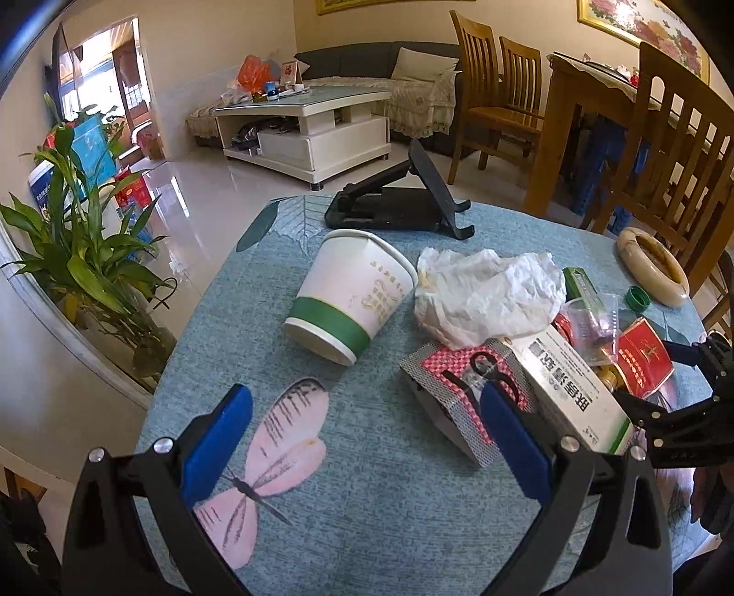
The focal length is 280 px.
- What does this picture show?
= It shows a gripper over a cluttered blue-covered table in a home, with a plant, a sofa and wooden chairs around it.
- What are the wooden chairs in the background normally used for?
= They are normally used for sitting on.
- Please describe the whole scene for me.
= A gripper with blue pads reaches over a table with a blue cover, which holds a paper cup, a black stand, a crumpled white bag or tissue and a pile of small boxes and other items. Behind it is a living area with a sofa, a low white table and wooden chairs on a shiny floor. A leafy green plant stands on the left.
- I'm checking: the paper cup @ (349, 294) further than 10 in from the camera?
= No.
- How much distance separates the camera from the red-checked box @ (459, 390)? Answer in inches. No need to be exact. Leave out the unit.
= 5
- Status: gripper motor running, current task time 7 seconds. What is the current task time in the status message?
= 7 seconds
